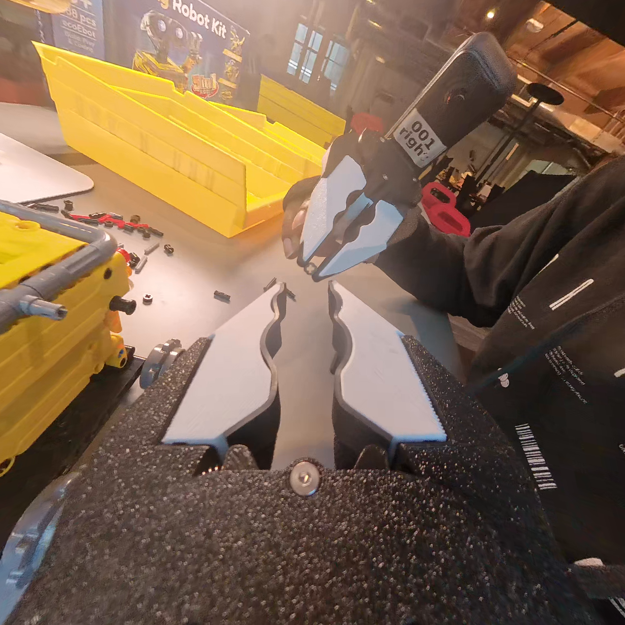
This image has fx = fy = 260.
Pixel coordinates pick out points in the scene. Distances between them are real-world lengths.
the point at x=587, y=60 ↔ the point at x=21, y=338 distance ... 663.7 cm
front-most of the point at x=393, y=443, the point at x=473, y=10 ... the point at x=393, y=443
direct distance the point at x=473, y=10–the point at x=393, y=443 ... 616.6 cm
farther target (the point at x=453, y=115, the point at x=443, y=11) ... the point at x=443, y=11
